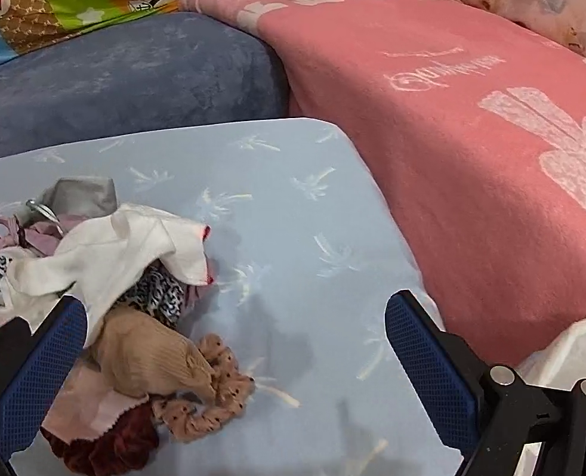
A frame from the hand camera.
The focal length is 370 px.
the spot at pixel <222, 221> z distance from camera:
32.4 centimeters.
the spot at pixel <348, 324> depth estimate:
26.6 centimeters.
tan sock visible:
Y.
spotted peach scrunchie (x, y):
<206, 414>
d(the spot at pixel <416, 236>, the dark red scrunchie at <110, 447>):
42.4 centimeters.
